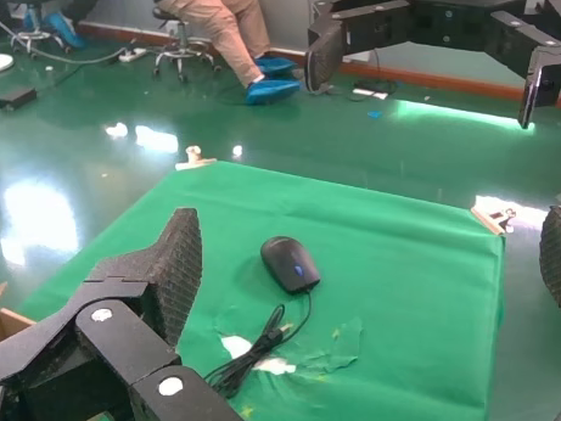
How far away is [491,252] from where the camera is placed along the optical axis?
0.76 meters

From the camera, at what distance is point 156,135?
2.84 metres

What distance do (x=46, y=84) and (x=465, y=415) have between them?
136.82 inches

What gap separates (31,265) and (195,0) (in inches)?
66.75

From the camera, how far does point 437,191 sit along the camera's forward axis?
2.34m

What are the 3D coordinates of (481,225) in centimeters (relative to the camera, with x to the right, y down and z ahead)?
(32.1, 2.4, 81.7)

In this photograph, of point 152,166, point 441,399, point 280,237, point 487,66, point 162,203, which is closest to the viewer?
point 441,399

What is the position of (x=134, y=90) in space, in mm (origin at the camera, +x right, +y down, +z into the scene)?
(-890, -743, 3364)

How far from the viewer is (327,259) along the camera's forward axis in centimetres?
76.7

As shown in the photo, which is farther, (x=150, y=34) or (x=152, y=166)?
(x=150, y=34)

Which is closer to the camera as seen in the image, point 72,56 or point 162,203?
point 162,203

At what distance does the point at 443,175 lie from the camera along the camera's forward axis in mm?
2455

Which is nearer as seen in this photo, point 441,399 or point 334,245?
point 441,399

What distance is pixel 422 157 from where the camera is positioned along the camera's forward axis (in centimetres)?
261.1

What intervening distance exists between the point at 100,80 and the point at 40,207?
1433 mm

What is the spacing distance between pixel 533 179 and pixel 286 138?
1255mm

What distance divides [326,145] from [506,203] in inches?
37.40

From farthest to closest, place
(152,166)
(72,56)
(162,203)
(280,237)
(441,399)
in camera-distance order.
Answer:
(72,56) > (152,166) > (162,203) > (280,237) > (441,399)

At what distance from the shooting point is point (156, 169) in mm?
2559

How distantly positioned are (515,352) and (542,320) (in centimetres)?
18.4

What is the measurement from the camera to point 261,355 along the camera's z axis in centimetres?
62.3

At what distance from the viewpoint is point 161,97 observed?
326.4cm

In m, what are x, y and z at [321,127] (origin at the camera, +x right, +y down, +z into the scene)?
(0.234, -0.461, 2.907)
